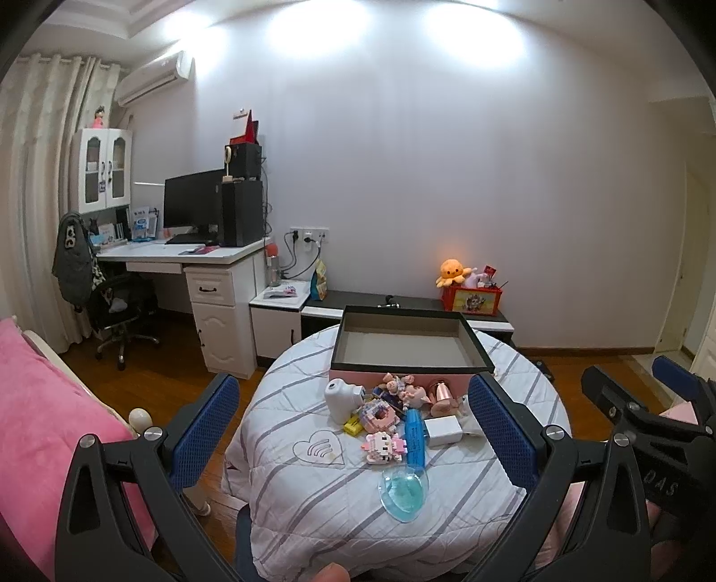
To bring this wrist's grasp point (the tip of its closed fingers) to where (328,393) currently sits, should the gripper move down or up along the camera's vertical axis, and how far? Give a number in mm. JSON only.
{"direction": "down", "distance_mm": 107}

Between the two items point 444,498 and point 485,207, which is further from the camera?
point 485,207

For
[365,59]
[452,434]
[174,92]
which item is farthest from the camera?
[174,92]

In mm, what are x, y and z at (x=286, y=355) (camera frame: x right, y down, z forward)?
(-132, 123, 543)

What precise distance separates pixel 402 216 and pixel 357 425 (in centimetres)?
141.6

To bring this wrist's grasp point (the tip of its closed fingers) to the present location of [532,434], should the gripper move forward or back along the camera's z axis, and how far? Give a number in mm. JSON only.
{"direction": "back", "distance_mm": 67}

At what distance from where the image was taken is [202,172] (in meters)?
1.46

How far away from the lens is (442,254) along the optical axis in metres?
1.63

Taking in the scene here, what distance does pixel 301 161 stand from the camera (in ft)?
5.05

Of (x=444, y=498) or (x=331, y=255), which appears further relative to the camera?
(x=331, y=255)

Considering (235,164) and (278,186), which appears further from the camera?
(278,186)

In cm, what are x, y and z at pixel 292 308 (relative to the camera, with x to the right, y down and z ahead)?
(-31.4, 7.2, 144.2)

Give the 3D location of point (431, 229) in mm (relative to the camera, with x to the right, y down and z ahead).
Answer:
(480, -393, 1590)

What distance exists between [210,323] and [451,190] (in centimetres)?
158.1

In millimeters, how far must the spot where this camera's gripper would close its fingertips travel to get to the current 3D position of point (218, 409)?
66

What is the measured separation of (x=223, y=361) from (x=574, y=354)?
103.32 inches

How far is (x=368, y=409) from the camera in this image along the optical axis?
36.6 centimetres

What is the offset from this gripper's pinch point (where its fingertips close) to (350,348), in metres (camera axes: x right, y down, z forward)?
(-0.002, 0.078, 0.441)

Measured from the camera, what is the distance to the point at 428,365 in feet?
1.69

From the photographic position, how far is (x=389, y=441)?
0.32 m

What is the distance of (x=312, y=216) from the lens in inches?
65.10

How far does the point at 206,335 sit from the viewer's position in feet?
4.61

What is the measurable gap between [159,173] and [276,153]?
1.07 meters

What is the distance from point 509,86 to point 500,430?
2.03 m

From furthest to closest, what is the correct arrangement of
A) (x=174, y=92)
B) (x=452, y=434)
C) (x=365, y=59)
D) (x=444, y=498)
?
(x=174, y=92), (x=365, y=59), (x=452, y=434), (x=444, y=498)

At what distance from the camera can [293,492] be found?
10.40 inches

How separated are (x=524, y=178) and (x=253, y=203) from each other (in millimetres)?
1684
